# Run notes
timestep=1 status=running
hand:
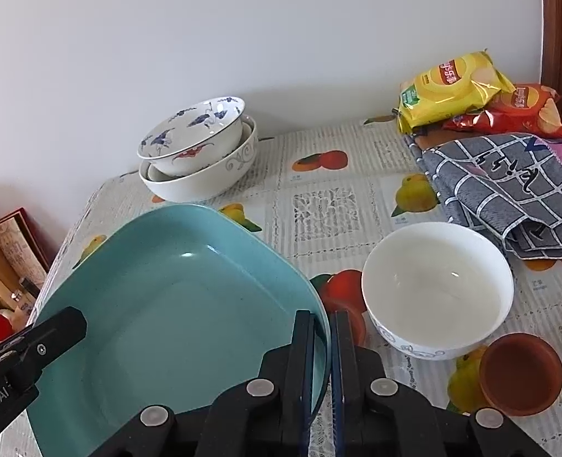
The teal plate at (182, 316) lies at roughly 6.2 inches from the camera.
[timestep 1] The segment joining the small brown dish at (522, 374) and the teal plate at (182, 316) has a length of 9.7 inches.
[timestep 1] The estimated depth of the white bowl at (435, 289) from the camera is 11.6 inches.
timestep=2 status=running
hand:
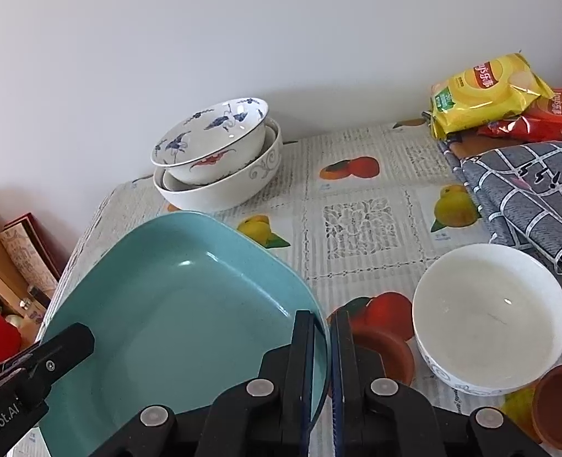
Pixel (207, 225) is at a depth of 6.4 inches.
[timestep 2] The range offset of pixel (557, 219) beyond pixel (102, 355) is 2.6 inches.
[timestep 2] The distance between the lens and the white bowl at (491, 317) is 9.7 inches.
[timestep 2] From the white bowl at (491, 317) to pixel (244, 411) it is 10.3 inches.
